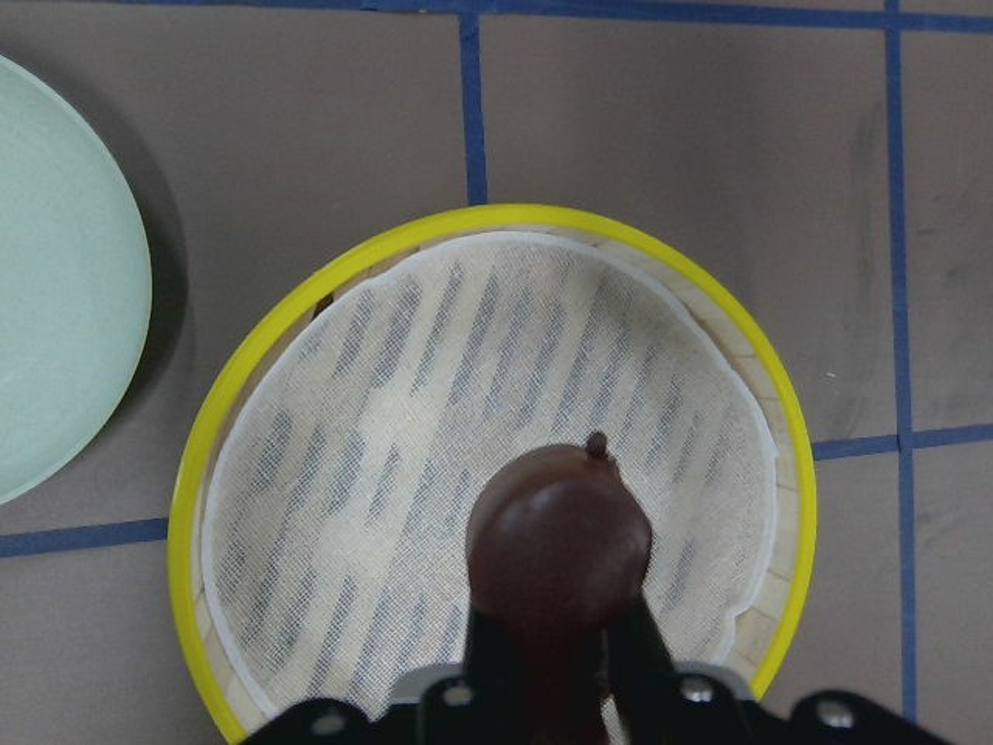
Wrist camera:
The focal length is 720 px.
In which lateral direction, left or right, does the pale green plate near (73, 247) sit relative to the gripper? left
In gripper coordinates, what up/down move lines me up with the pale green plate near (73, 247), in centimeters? up by 9.6 centimeters
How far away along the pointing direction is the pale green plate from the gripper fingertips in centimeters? approx. 15.8 centimeters
